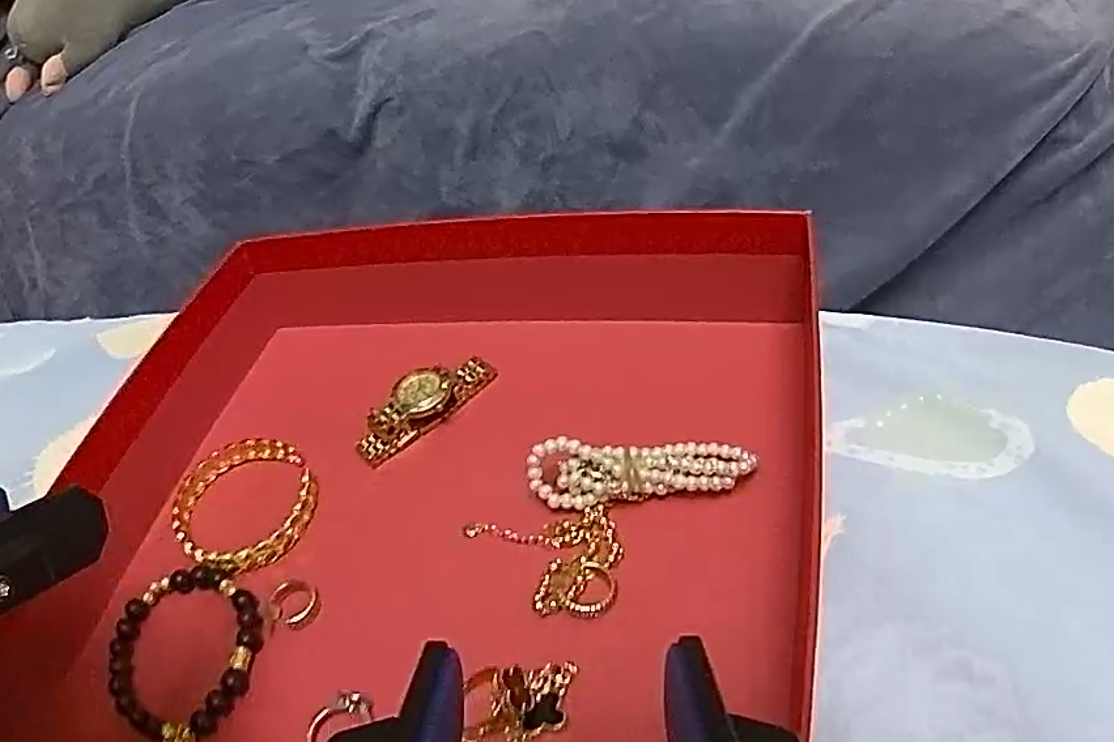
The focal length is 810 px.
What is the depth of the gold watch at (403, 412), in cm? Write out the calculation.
Actual size: about 5.6 cm
Edge pixels: (357, 446), (476, 359)
Size in the image = sqrt((476 - 357)^2 + (446 - 359)^2) = 147 px
Depth = focal length * actual size / size in the image = 810 * 5.6 / 147 = 30.9 cm
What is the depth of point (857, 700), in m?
0.192
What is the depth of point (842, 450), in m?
0.251
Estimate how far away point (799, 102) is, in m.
0.607
